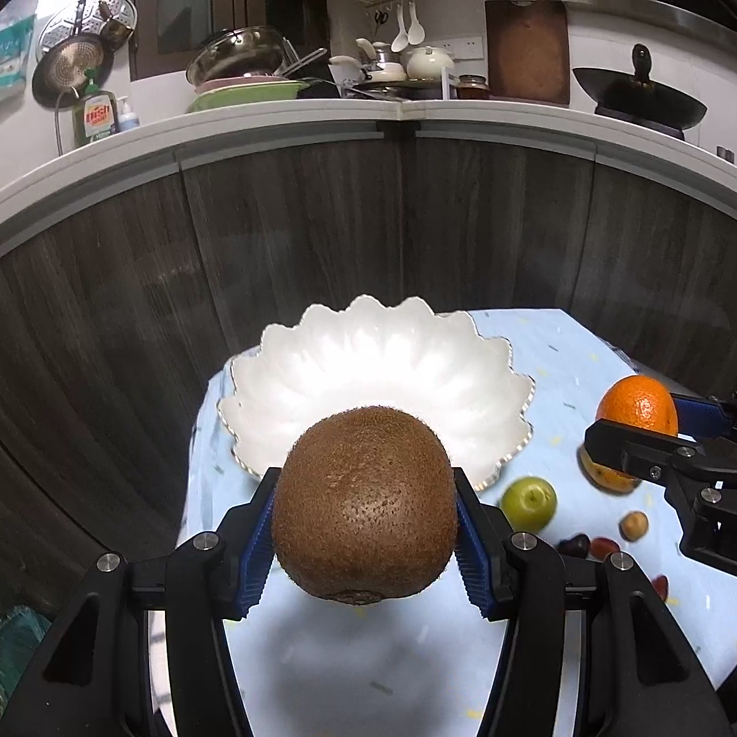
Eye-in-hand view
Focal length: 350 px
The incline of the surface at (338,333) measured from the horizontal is 51°.
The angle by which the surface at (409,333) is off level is 54°.
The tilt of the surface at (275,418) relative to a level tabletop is 38°.
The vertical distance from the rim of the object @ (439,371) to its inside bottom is 60 mm.
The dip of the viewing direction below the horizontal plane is 39°.
